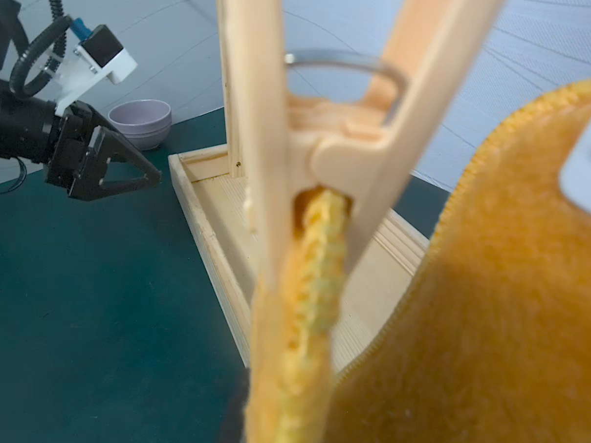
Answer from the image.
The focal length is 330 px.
Query: Does the spot at [135, 152] or the spot at [217, 305] sit farther from the camera?
Result: spot at [217, 305]
Query: Which one is farther, camera-wise: the spot at [123, 108] or the spot at [54, 74]?
Result: spot at [123, 108]
Query: Verify: the spot at [57, 266] has smaller depth from the camera than the spot at [52, 363].
Result: nope
Query: Distance, the spot at [123, 108] to the spot at [54, 74] in cm? Leave out the unit.
Result: 38.7
Query: How far back from the lens is the spot at [81, 318] in cm? Leave out the unit.
Result: 34.1
